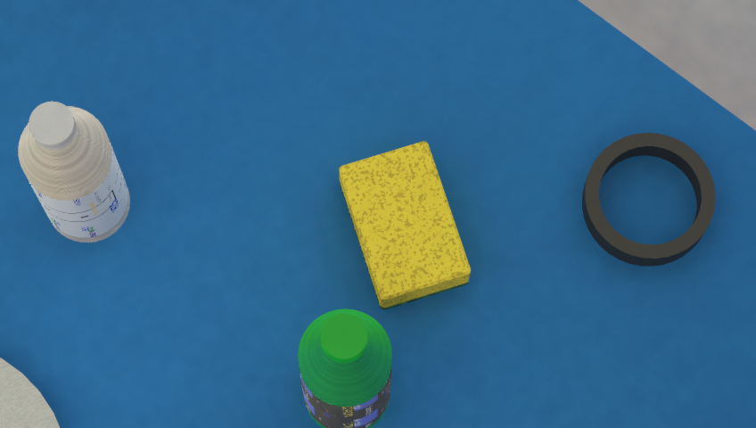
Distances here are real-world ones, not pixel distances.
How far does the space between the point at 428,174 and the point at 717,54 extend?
1.594ft

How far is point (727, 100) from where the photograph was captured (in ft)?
6.663

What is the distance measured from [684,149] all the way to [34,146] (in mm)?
484

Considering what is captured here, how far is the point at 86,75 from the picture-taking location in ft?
5.350

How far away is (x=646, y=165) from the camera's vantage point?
1.614 metres

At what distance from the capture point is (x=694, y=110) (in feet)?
5.334

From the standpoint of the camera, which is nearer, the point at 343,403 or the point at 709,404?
the point at 343,403

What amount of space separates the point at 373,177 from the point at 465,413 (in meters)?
0.186

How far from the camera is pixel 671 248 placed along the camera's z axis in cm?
157.2

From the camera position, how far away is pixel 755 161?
1.615 meters

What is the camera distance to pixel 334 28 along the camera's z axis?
1642 millimetres

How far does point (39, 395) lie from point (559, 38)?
1.564 ft

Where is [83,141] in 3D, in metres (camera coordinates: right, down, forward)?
(-0.199, -0.049, 1.445)

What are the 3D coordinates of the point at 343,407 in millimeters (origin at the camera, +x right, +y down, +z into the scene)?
(-23, 131, 1444)

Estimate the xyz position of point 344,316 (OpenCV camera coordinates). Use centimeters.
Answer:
(-2.2, 6.6, 137.8)

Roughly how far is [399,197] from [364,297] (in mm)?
80

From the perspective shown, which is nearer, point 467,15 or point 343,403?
point 343,403

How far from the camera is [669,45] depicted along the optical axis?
201.4 centimetres

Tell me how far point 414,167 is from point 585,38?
0.178 meters

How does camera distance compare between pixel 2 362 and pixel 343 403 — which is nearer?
pixel 343 403

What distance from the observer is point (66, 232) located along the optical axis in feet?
5.172
